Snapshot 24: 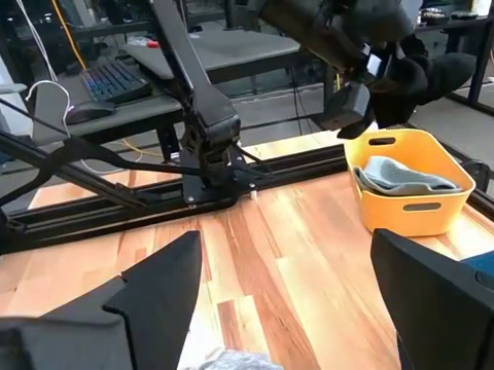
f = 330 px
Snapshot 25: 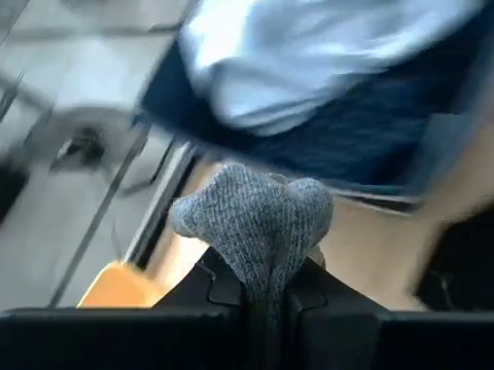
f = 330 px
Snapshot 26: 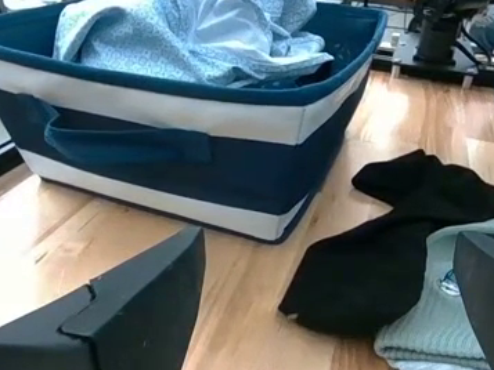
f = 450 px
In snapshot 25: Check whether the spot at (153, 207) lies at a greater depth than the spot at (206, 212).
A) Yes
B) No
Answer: A
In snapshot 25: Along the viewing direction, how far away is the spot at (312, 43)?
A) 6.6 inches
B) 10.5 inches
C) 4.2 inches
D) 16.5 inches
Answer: B
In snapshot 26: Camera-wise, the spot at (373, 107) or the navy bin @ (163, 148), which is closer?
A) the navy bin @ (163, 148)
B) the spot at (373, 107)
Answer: A
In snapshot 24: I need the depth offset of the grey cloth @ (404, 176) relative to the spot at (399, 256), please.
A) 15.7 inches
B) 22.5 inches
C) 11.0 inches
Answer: A
